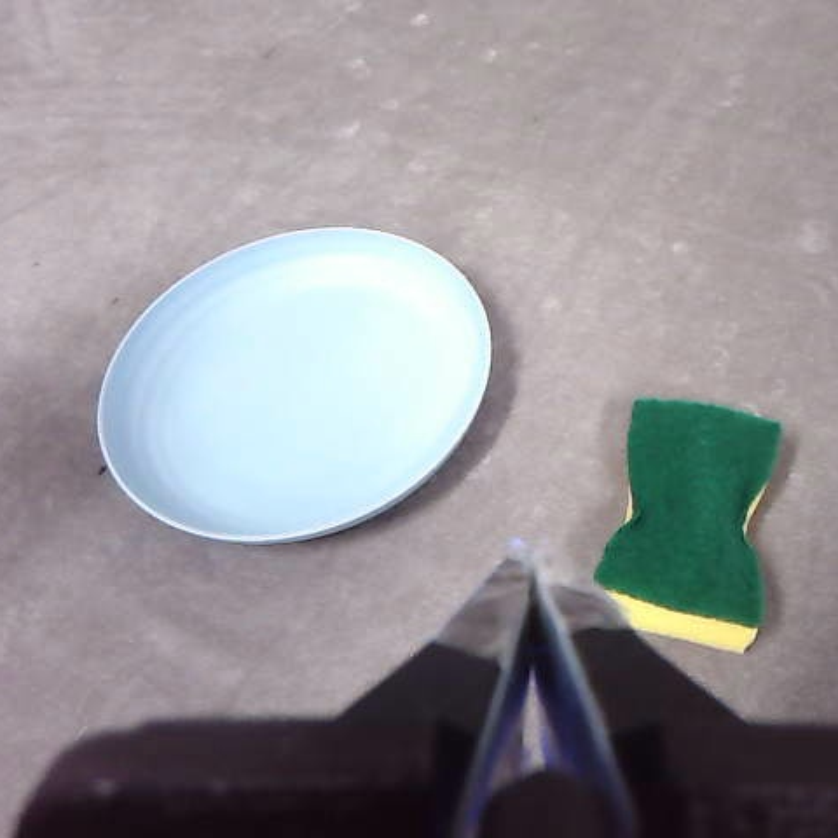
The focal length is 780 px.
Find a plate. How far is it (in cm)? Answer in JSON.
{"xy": [304, 376], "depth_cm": 42.1}
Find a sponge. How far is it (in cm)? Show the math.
Location: (678, 568)
Edges: (669, 634), (722, 406)
Size in pixels = sqrt((722 - 669)^2 + (634 - 406)^2) = 234 px
Real size: about 10.2 cm
Depth = focal length * real size / size in pixels = 780 * 10.2 / 234 = 34.0 cm
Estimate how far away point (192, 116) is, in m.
0.576
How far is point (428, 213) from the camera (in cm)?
49.7
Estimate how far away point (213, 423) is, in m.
0.406
